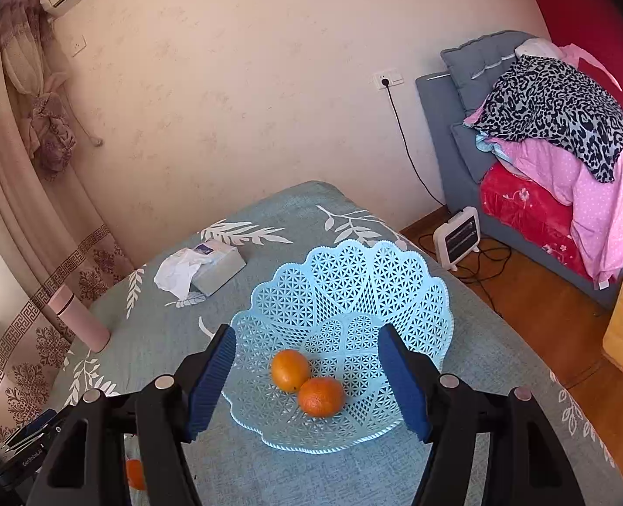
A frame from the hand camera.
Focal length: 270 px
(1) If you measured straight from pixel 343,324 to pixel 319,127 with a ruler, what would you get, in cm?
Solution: 107.6 centimetres
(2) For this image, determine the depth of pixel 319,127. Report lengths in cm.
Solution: 113.4 centimetres
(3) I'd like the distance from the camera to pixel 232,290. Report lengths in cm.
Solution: 40.7 centimetres
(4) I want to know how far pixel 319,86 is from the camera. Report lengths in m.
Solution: 1.052 metres
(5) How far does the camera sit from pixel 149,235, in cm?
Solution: 107.6 centimetres
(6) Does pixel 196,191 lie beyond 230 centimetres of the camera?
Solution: no
